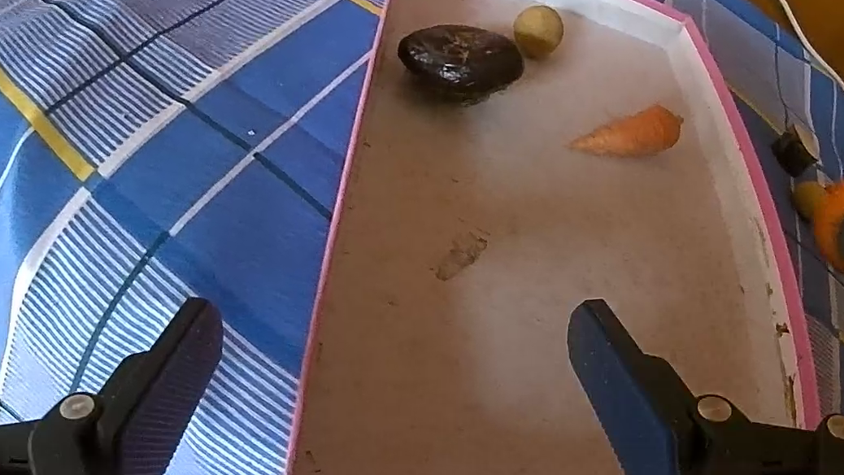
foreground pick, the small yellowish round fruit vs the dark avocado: the dark avocado
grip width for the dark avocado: 0.05m
